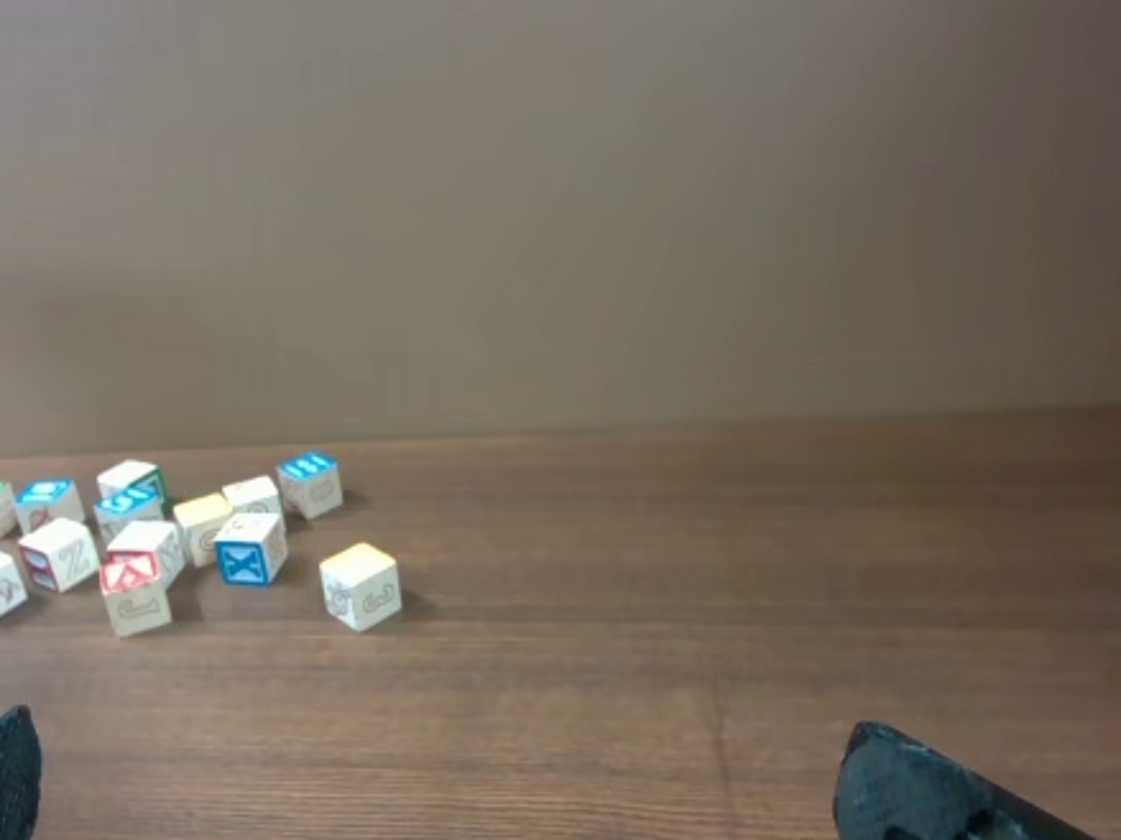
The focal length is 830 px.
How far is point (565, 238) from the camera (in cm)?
56.4
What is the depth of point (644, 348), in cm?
59.5
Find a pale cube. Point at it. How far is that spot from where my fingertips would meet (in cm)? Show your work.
Where the fingertips would meet: pixel (437, 760), depth: about 9.5 cm
Pale cube: pixel (251, 540), depth: about 45.7 cm
Forward = object depth - fingertip depth = 45.7 - 9.5 = 36.2 cm
Right of the fingertips: about -10.3 cm
Down from the fingertips: about 1.1 cm
Straight-line distance = sqrt(forward^2 + right^2 + down^2) = sqrt(36.2^2 + (-10.3)^2 + 1.1^2) = 37.7 cm
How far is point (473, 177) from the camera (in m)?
0.552
